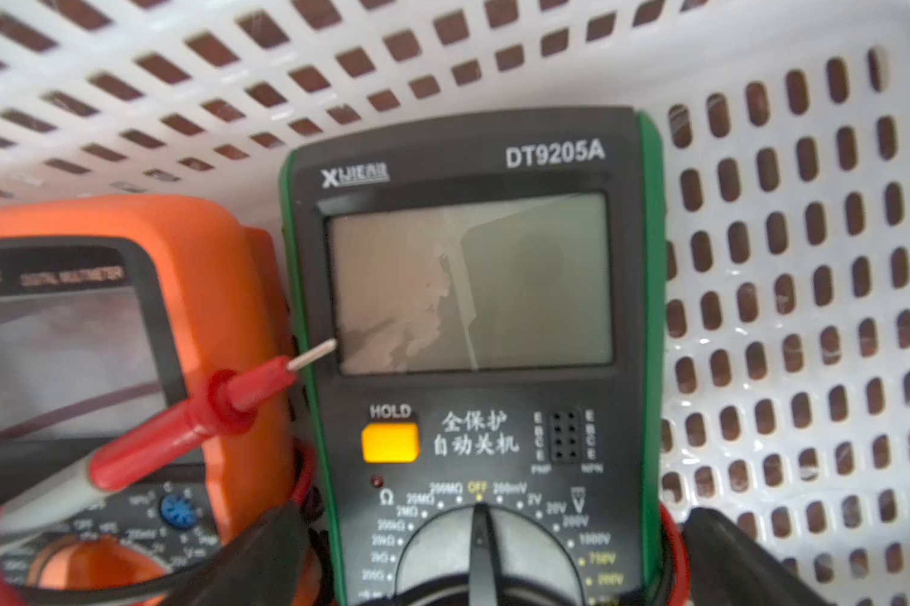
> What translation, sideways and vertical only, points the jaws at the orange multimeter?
To line the gripper up with the orange multimeter, it should move 8.1 centimeters left and 5.0 centimeters up.
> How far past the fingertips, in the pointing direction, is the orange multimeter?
The remaining forward travel before the fingers are even with the orange multimeter is 0.9 centimeters.
